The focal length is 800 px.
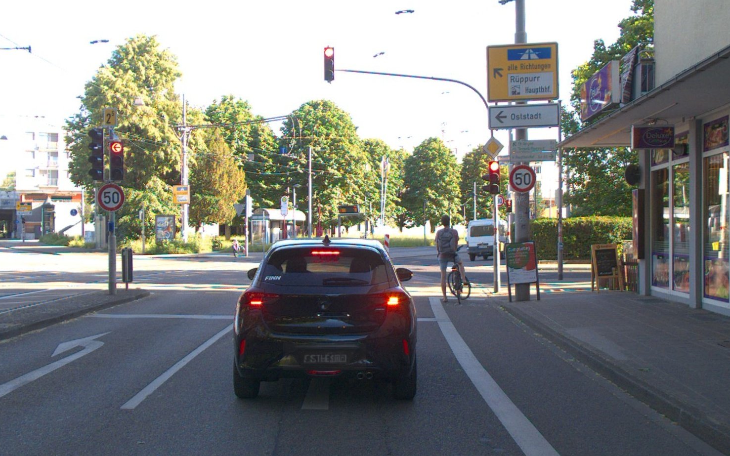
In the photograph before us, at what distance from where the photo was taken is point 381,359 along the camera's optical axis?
6.90 m

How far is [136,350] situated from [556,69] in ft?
36.8

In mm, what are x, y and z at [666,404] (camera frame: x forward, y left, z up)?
(7097, -2675, -1491)

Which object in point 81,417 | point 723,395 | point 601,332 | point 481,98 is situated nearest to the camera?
point 81,417

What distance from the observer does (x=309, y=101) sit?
77710 mm

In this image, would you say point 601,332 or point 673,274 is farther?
point 673,274

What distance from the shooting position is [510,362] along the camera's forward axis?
9.46m

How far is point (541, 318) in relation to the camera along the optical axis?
13.3 metres

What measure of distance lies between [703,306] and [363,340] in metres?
8.97

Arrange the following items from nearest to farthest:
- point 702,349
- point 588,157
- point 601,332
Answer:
point 702,349 < point 601,332 < point 588,157

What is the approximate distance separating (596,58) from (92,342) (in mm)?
16564

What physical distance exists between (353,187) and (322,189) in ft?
10.7

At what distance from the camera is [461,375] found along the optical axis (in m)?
8.65

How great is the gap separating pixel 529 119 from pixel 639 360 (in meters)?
9.46

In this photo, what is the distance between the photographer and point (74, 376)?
8.26m

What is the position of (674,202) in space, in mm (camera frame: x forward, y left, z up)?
(15356, -5928, 465)

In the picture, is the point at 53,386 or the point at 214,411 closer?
the point at 214,411

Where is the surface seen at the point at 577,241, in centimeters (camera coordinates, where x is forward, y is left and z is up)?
(3689, -979, -58)

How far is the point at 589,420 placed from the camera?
669 cm

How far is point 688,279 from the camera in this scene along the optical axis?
1465 cm

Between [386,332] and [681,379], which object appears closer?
[386,332]

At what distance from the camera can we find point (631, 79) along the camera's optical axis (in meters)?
16.4

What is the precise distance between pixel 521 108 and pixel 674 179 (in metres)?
3.70
